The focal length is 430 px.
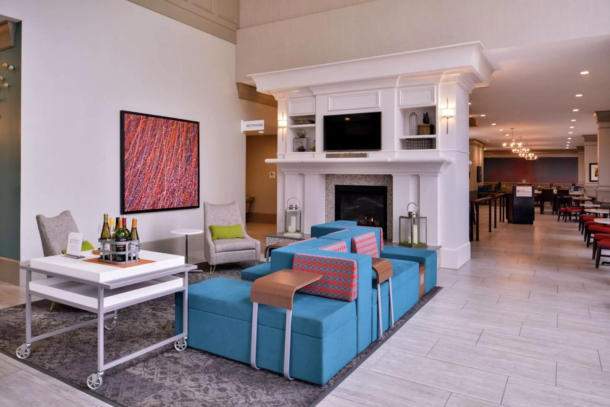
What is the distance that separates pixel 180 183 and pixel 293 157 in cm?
200

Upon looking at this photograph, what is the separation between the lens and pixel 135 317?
4.21 meters

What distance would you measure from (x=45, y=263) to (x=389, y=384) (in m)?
2.58

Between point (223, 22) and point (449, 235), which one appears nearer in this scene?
point (449, 235)

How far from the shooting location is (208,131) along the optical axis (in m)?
7.84

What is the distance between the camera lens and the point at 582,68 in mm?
6836

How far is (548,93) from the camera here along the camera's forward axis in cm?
884

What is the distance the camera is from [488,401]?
264 centimetres

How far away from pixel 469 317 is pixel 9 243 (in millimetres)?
5516

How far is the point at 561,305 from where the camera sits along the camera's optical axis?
466cm

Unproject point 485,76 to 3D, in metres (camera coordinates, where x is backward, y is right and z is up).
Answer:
(-6.69, 2.80, 1.96)

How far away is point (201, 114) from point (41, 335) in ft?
16.5

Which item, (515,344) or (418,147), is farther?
(418,147)

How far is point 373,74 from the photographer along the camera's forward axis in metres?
6.58

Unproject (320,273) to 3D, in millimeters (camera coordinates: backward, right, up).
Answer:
(-3307, 117, -539)

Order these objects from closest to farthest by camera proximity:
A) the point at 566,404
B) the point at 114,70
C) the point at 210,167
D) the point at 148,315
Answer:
the point at 566,404 < the point at 148,315 < the point at 114,70 < the point at 210,167

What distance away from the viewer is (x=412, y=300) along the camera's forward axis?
452 cm

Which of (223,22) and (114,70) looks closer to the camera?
(114,70)

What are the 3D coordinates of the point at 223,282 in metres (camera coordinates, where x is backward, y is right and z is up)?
(-3.71, -0.70, -0.68)

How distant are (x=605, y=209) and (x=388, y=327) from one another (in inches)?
298

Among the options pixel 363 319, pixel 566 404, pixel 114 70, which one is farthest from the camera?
pixel 114 70

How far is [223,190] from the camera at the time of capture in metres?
8.22

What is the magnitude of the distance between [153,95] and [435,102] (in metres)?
4.34
